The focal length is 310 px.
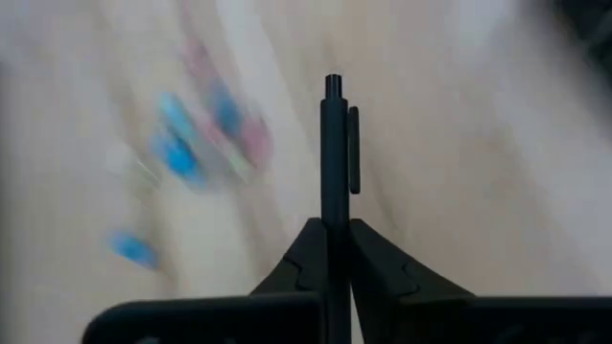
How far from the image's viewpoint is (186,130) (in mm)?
168

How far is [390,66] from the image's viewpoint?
0.531ft

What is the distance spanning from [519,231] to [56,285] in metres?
0.23

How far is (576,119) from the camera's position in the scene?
0.14m

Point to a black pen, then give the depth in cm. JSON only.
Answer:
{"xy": [333, 152], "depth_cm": 10.4}

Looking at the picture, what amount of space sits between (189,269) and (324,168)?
9.3 cm

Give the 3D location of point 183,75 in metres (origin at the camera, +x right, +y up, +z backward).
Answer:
(-0.070, 0.055, -0.177)

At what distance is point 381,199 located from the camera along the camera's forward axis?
5.78 inches

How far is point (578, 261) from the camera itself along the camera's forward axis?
5.12 inches

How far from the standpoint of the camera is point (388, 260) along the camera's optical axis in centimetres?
7.3

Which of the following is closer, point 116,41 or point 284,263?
point 284,263

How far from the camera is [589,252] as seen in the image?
130 millimetres

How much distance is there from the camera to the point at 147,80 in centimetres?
18.0

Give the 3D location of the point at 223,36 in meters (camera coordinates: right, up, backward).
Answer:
(-0.047, 0.078, -0.180)

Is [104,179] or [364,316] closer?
[364,316]

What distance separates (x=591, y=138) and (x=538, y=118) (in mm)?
24

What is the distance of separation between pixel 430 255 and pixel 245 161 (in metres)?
0.10

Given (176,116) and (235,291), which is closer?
(235,291)
